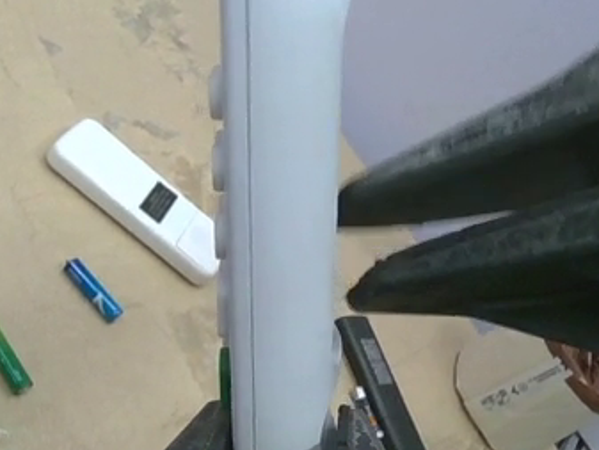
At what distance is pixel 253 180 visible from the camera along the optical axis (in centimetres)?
10.4

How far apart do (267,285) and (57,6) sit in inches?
20.81

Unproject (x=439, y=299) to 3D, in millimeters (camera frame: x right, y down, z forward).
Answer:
(25, 14, 124)

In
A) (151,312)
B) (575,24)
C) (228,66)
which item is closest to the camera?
(228,66)

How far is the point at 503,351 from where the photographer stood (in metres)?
0.611

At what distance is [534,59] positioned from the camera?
2.359ft

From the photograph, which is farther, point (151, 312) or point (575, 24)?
point (575, 24)

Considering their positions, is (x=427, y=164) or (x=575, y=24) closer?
(x=427, y=164)

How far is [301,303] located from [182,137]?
48.6cm

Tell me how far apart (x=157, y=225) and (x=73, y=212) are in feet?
0.174

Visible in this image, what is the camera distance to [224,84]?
0.102 m

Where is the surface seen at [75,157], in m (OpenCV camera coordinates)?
(-0.143, -0.042, 0.455)

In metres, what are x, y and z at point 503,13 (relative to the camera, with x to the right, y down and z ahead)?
(0.210, -0.214, 0.729)

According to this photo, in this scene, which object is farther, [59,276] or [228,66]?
[59,276]

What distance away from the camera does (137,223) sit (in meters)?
0.462

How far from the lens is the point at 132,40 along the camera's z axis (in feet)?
2.013

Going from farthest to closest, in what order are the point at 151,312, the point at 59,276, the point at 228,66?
the point at 151,312 > the point at 59,276 > the point at 228,66

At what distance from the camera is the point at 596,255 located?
114 mm

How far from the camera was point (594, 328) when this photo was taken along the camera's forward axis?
0.145 m

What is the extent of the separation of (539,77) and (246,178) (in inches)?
26.71

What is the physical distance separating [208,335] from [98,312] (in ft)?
0.265

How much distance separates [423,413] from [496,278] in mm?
493

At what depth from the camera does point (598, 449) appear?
74.2cm
